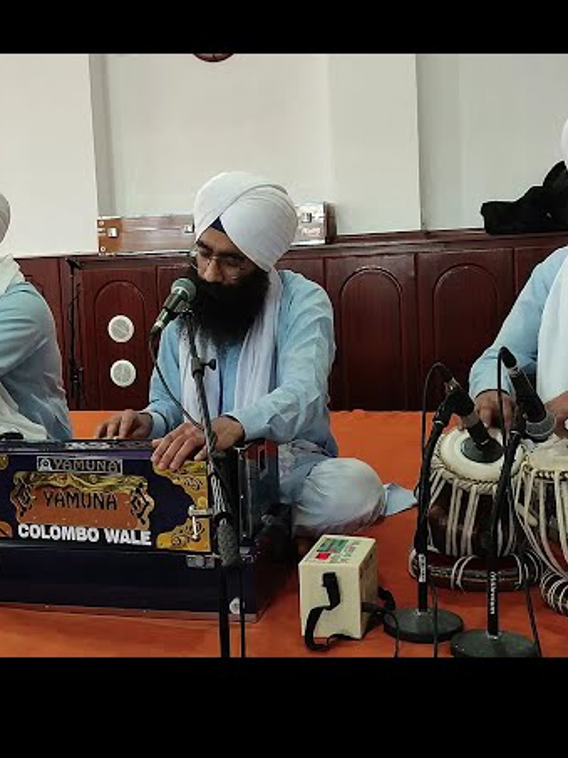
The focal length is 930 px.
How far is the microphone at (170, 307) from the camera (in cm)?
180.4
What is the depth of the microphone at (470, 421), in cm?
196.2
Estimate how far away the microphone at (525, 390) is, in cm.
167.9
